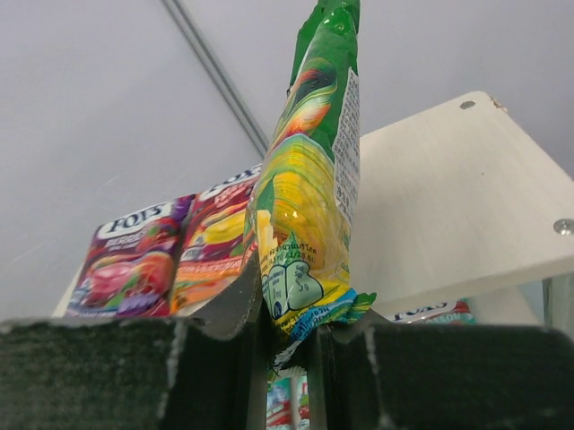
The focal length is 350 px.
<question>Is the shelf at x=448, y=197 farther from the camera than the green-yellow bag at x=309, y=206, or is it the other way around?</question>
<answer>The farther one is the shelf.</answer>
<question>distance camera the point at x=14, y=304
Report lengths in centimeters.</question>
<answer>About 64.0 centimeters.</answer>
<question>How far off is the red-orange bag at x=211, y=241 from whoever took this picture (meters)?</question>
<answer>I'd estimate 0.296 meters.</answer>
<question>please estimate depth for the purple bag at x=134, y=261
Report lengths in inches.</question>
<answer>Approximately 13.1 inches.</answer>
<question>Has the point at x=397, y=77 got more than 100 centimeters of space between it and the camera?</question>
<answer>Nope</answer>
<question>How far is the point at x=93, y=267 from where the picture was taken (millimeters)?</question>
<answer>Roughly 348 millimeters.</answer>
